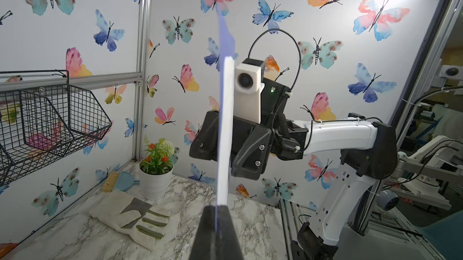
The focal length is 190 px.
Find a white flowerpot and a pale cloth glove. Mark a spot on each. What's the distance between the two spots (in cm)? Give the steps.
White flowerpot: at (154, 184), depth ≈ 67.8 cm
Pale cloth glove: at (137, 219), depth ≈ 61.8 cm
Difference in the image plane ≈ 9.2 cm
Depth difference = 67.8 - 61.8 = 6.0 cm
Total distance = √(difference in the image plane² + depth difference²) = √(9.2² + 6.0²) = 11.0 cm
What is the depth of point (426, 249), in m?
0.729
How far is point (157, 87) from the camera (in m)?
0.868
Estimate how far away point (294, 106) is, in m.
0.749
